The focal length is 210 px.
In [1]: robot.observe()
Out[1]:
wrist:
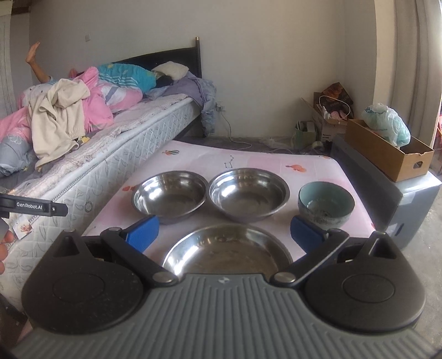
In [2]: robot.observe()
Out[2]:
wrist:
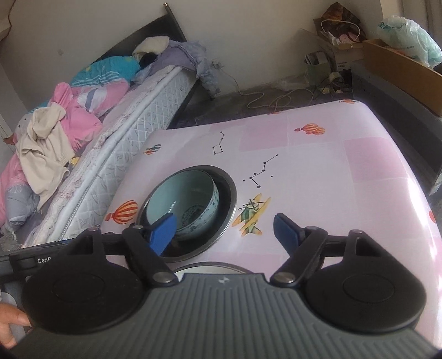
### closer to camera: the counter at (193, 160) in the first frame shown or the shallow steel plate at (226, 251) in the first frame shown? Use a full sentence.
Weighing the counter at (193, 160) in the first frame shown against the shallow steel plate at (226, 251) in the first frame shown for camera distance, the nearer is the shallow steel plate.

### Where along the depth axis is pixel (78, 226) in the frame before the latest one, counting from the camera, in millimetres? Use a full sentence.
The distance from the camera to pixel (78, 226) in the frame before the latest one is 596 millimetres.

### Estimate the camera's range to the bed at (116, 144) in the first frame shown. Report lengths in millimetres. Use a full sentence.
Along the camera's viewing axis, the bed at (116, 144) in the first frame shown is 791 millimetres out.

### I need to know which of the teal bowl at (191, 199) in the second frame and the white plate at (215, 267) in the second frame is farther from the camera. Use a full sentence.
Comparing how far the teal bowl at (191, 199) in the second frame and the white plate at (215, 267) in the second frame are from the camera, the farther is the teal bowl.

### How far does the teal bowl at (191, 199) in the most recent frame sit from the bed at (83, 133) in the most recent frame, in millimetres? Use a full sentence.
The straight-line distance between the bed at (83, 133) in the most recent frame and the teal bowl at (191, 199) in the most recent frame is 803 millimetres.

